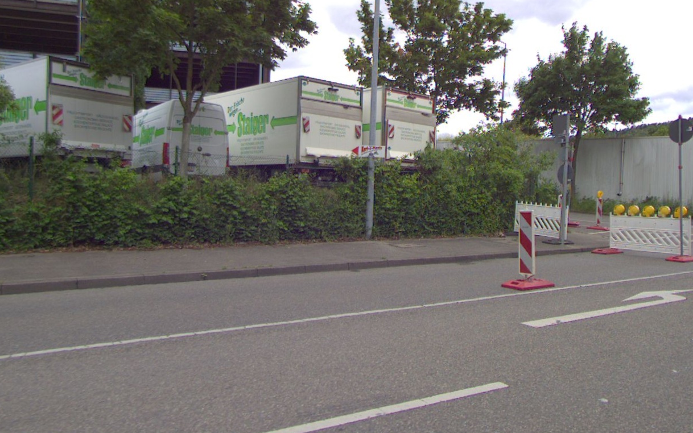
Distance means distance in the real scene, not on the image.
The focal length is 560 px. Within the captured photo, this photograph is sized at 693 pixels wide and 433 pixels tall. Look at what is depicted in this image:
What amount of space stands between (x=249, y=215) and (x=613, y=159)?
99.0 ft

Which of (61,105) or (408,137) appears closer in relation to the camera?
(61,105)

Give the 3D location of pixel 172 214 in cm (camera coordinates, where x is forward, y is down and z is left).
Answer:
(1227, -4, 384)

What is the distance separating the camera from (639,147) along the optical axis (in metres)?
35.2

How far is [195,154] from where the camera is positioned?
15629 mm

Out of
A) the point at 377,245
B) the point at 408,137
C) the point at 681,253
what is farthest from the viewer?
the point at 408,137

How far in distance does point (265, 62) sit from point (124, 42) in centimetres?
327

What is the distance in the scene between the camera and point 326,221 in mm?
14587

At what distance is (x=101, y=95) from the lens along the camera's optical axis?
14.1 metres

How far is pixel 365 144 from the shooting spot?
49.6 feet

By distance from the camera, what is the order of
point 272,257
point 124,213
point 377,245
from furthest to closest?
1. point 377,245
2. point 124,213
3. point 272,257

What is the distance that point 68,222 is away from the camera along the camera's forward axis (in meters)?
11.2

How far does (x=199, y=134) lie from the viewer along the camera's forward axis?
1570 centimetres

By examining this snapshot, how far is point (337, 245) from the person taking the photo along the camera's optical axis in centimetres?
1257

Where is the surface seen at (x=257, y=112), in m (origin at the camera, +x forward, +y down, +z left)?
(17.80, -3.20, 2.86)

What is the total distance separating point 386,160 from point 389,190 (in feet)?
2.63

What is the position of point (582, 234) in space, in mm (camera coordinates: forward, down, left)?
(17620, 547, -7328)

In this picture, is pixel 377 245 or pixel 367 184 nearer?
pixel 377 245

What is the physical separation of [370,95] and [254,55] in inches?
132

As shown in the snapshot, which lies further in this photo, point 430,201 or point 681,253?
point 430,201

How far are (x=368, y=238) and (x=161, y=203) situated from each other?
16.7 feet

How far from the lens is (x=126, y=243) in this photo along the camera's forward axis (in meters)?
11.4

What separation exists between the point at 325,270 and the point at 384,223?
572cm
